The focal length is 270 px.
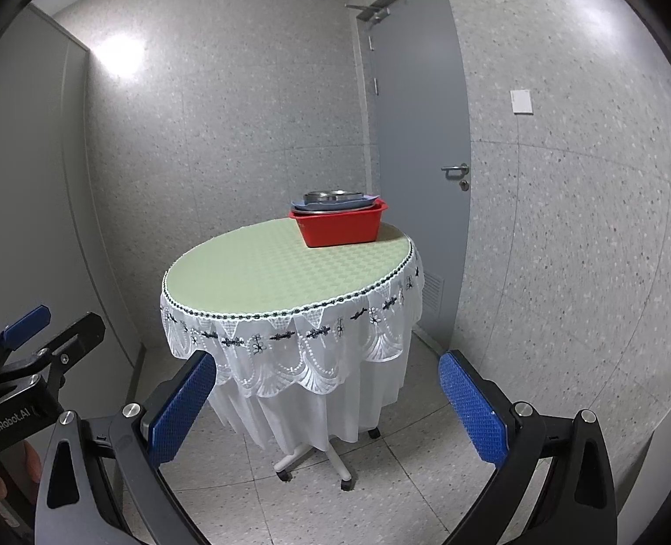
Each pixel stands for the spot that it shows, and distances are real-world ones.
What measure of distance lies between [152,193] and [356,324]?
1.570 metres

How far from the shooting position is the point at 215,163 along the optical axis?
1425 millimetres

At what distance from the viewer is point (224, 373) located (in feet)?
1.412

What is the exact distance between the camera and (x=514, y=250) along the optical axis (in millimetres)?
876

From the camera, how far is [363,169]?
1.800m

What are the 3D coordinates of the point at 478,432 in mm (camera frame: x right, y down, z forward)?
(49, 54, 70)

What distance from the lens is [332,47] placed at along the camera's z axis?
1355 mm

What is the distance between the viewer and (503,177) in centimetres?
84.0

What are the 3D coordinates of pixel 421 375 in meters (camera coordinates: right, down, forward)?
(0.485, 0.577, 1.384)

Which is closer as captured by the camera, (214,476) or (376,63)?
(214,476)

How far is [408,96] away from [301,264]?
1.287m

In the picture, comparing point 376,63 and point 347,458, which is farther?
point 376,63

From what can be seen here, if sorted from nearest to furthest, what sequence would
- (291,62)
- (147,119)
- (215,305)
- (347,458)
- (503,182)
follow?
(215,305)
(503,182)
(347,458)
(147,119)
(291,62)

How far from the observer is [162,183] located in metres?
1.335

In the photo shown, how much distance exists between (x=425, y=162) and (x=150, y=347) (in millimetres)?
2261

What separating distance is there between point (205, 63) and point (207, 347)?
5.507 feet

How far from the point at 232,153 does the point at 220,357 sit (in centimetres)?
141.3

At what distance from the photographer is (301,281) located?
0.468m

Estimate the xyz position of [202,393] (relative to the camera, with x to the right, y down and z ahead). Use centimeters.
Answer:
(-5.3, 4.8, 9.1)

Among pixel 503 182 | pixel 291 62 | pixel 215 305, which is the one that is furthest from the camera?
pixel 291 62

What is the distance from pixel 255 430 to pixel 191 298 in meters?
0.331

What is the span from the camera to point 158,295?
1.569m

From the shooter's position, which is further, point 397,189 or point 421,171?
point 397,189
